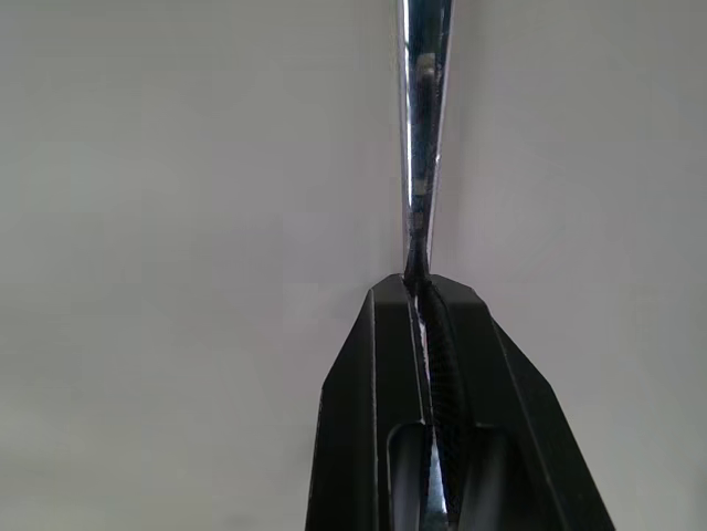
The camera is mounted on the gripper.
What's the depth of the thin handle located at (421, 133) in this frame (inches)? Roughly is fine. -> The thin handle located at (421, 133) sits about 3 inches away.
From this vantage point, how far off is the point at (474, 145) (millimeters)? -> Somewhere near 94 millimeters.
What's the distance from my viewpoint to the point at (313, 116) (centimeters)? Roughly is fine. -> 9 centimeters.
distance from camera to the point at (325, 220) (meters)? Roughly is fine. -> It's about 0.10 meters away.
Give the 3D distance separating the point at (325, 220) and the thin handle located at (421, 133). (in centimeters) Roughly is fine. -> About 3 centimeters apart.
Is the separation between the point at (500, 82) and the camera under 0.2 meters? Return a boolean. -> true
